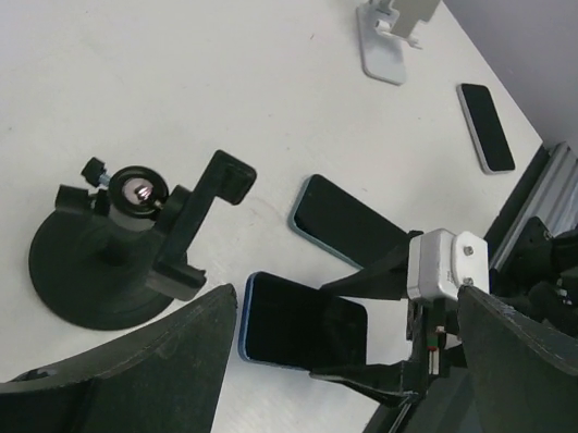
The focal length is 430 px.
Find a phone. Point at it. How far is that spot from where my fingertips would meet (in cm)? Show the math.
Where the fingertips would meet: pixel (346, 295), depth ≈ 14.9 cm
Phone: pixel (487, 133), depth ≈ 64.2 cm
Ahead = object depth − fingertip depth = 64.2 − 14.9 = 49.3 cm
Right of the fingertips ≈ 20.7 cm
Down from the fingertips ≈ -18.8 cm
Straight-line distance = √(ahead² + right² + down²) = √(49.3² + 20.7² + (-18.8)²) = 56.7 cm
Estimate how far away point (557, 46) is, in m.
0.678
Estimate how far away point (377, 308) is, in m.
0.471
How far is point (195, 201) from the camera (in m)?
0.203
